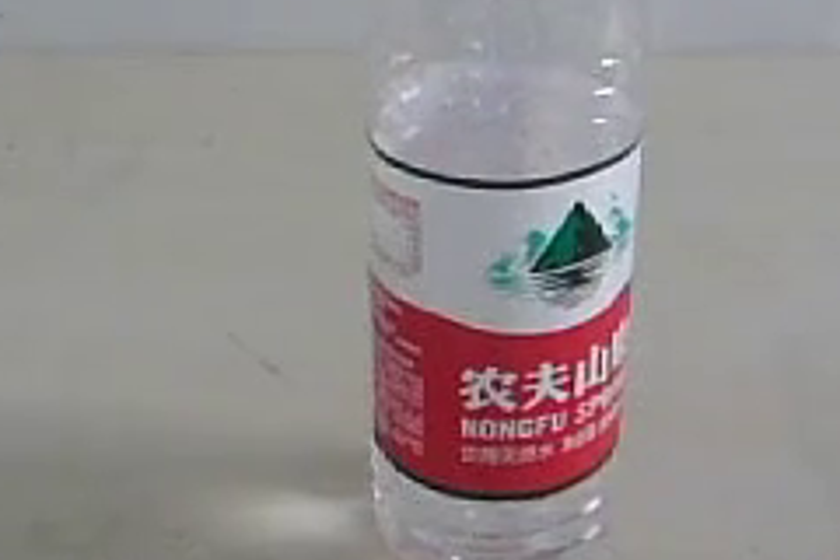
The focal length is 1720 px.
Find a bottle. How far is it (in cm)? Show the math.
Pixel: (509, 47)
Endpoints: (372, 117), (642, 117)
Size in pixels = 642 - 372 = 270 px
Physical size ≈ 6.0 cm
Depth = focal length · physical size / size in pixels = 1720 · 6.0 / 270 = 38.2 cm
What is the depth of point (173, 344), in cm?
53.8
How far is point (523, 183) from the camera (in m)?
0.372
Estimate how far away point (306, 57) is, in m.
0.705
